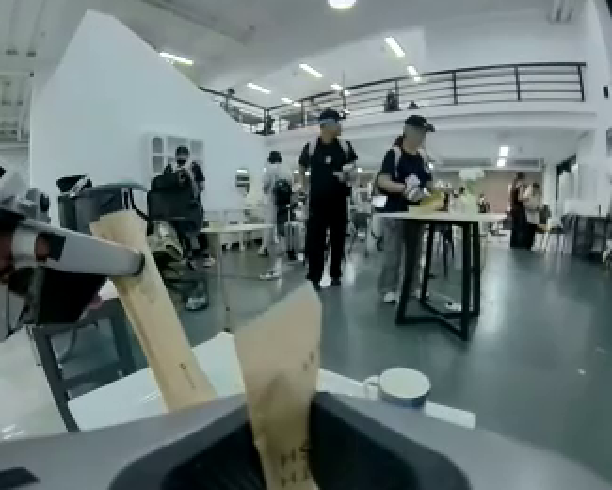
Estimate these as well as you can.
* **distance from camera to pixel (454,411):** 0.41 m
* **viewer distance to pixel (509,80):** 4.40 m
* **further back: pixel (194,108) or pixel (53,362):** Pixel (194,108)
